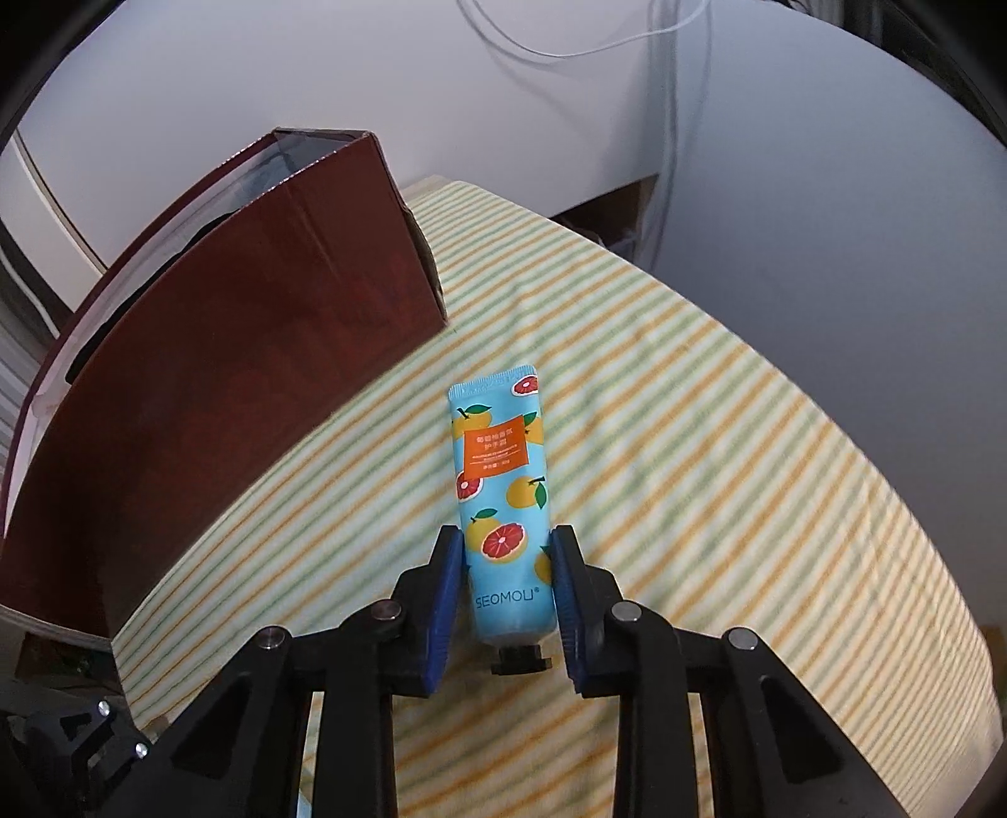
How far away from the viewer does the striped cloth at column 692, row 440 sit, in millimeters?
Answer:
Its depth is about 132 mm.
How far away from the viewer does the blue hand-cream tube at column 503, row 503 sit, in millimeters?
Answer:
Its depth is about 119 mm.
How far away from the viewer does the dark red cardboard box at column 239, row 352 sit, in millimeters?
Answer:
Its depth is about 107 mm.
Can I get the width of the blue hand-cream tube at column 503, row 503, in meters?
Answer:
0.028 m, roughly.
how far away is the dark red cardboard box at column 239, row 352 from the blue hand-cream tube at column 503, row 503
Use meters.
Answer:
It's about 0.102 m.
